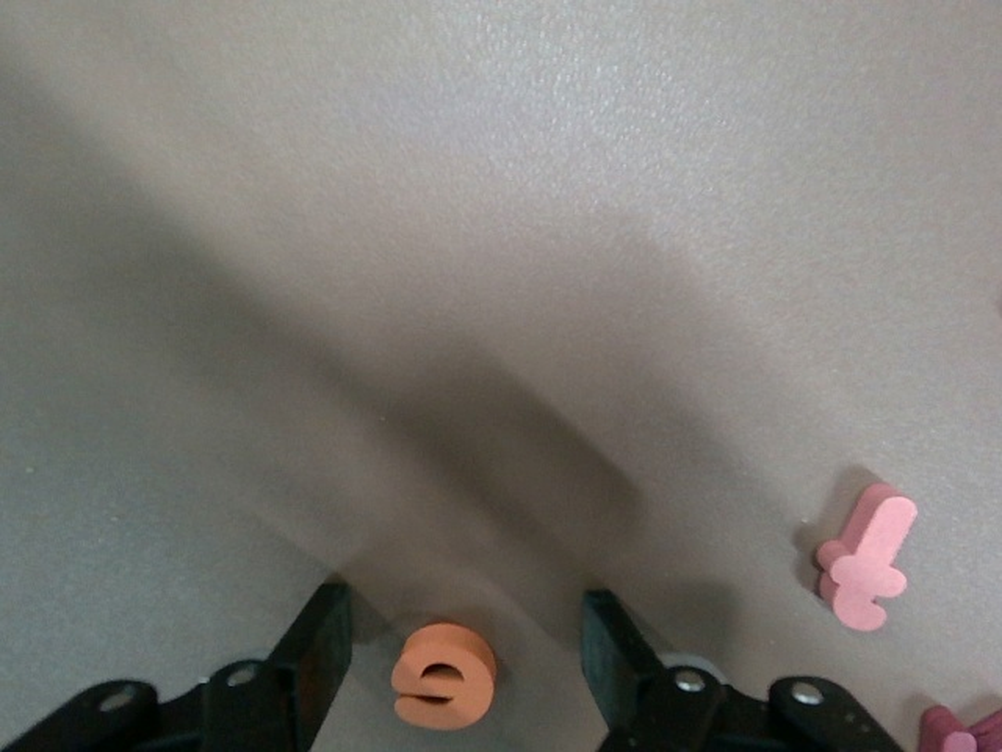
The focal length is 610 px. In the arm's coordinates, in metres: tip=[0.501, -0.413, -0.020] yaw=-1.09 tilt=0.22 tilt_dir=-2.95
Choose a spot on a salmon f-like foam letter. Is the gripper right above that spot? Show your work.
Salmon f-like foam letter: pixel (865, 555)
Spot straight below the gripper: (467, 612)
Error right in the image ≈ 0.092 m
Error up in the image ≈ 0.031 m
Image right, in the arm's axes = (cos(yaw), sin(yaw)) = (cos(-1.09), sin(-1.09)) = (0.462, -0.887)
Image up, in the arm's axes = (-sin(yaw), cos(yaw)) = (0.887, 0.462)
Move = error right × image right + error up × image up = 0.092 × (0.462, -0.887) + 0.031 × (0.887, 0.462) = (0.070, -0.067) m
Goal = tip + move = (0.501, -0.413) + (0.070, -0.067) = (0.571, -0.480) m
Length of the move = √(0.070² + (-0.067)²) = 0.097 m
Lined up (within 0.02 m)? 0.097 ≥ 0.02, so no
